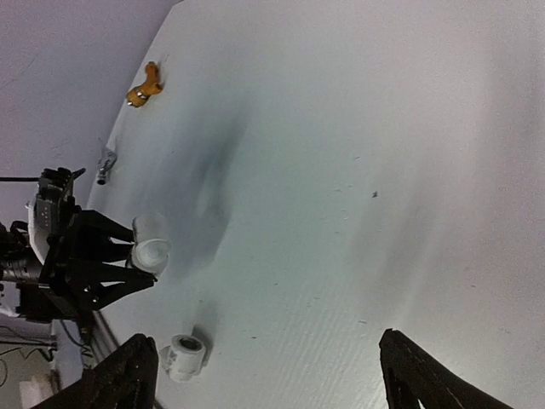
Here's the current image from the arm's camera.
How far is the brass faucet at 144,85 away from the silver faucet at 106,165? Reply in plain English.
The distance from the brass faucet at 144,85 to the silver faucet at 106,165 is 19.4 centimeters.

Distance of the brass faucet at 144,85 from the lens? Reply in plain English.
Along the camera's viewing axis, the brass faucet at 144,85 is 50.4 centimeters out.

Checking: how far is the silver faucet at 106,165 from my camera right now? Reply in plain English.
The camera is separated from the silver faucet at 106,165 by 56.9 centimeters.

